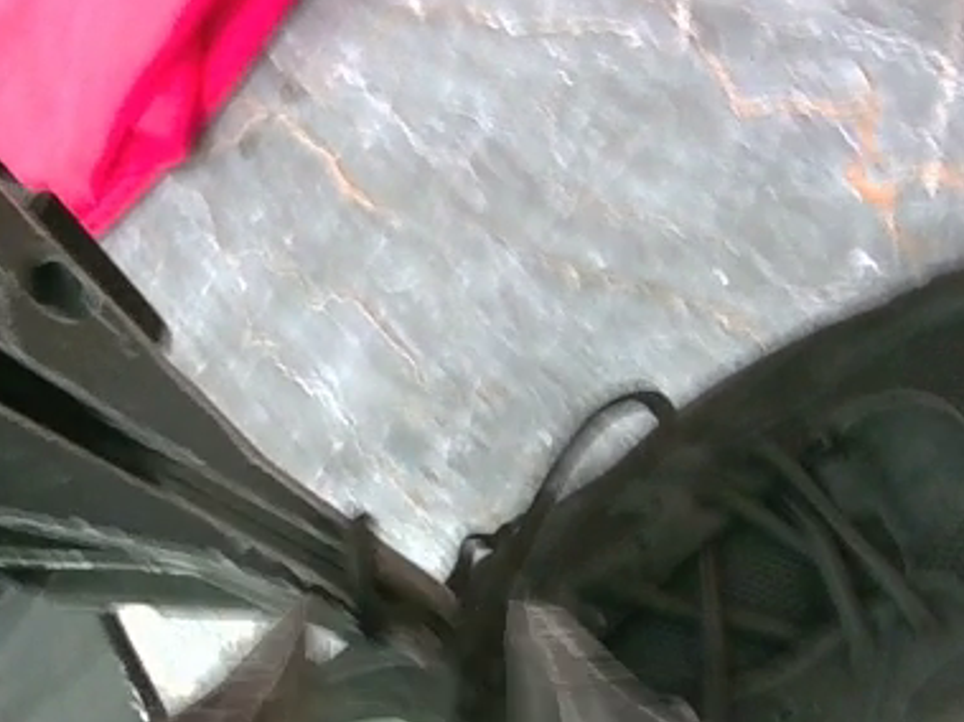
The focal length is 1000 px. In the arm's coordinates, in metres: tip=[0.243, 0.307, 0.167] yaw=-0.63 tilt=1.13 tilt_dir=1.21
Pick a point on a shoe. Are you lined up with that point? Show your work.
Shoe: pixel (901, 512)
Where the gripper would land if lowered straight down: (692, 654)
Gap right in the picture ≈ 0.062 m
Gap up in the picture ≈ 0.024 m
Picture right, in the arm's axes = (cos(yaw), sin(yaw)) = (cos(-0.63), sin(-0.63)) = (0.808, -0.589)
Picture up, in the arm's axes = (-sin(yaw), cos(yaw)) = (0.589, 0.808)
Move = gap right × picture right + gap up × picture up = 0.062 × (0.808, -0.589) + 0.024 × (0.589, 0.808) = (0.064, -0.017) m
Goal = tip + move = (0.243, 0.307) + (0.064, -0.017) = (0.307, 0.290) m
Distance to move = √(0.064² + (-0.017)²) = 0.066 m
Lined up (within 0.02 m)? 0.066 ≥ 0.02, so no
